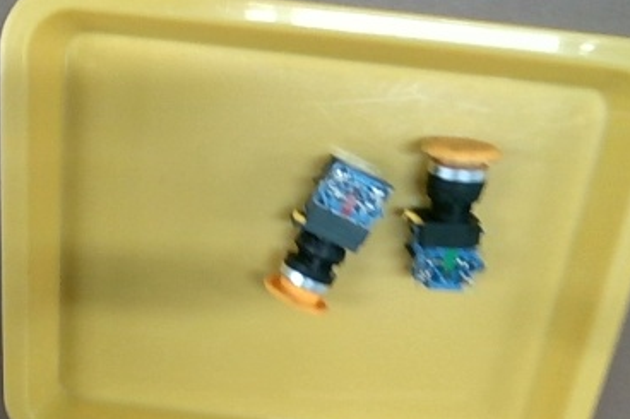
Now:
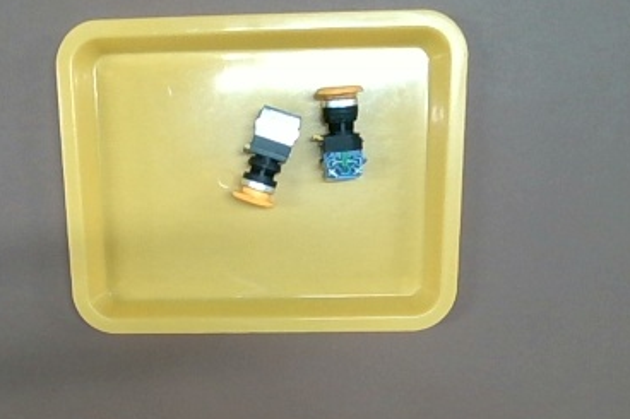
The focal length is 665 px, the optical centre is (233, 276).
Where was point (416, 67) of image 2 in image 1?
[587, 122]
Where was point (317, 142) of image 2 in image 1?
[408, 220]
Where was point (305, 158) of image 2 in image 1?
[384, 236]
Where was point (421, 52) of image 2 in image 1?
[601, 99]
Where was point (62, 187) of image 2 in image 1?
[0, 230]
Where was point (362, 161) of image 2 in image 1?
[475, 265]
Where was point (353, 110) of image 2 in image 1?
[477, 187]
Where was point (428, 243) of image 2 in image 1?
[545, 386]
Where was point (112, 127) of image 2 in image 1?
[85, 150]
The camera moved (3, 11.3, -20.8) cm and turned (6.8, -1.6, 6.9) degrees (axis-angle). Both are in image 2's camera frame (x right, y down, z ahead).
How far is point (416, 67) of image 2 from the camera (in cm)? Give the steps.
In image 1: (587, 122)
Lens distortion: small
With the camera's turn undone = (587, 122) rotated by (-6.8, 1.6, -6.9) degrees = (586, 160)
Parallax in x = 586 - 416 = 170 px
Pixels from centre = 586 - 233 = 353 px
Depth = (focal length × move right - pixels from centre × move ahead) / parallax = (665 × 3 - 353 × (-20.8)) / 170 = (1995 - (-7342.4)) / 170 = 9337.4 / 170 = 54.9 cm
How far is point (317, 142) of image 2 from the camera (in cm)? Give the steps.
In image 1: (408, 220)
Lens distortion: small
With the camera's turn undone = (408, 220) rotated by (-6.8, 1.6, -6.9) degrees = (424, 277)
Parallax in y = 277 - 142 = 135 px
Pixels from centre = 277 - 276 = 1 px
Depth = (focal length × move down - pixels from centre × move ahead) / parallax = (665 × 11.3 - 1 × (-20.8)) / 135 = (7514.5 - (-20.8)) / 135 = 7535.3 / 135 = 55.8 cm
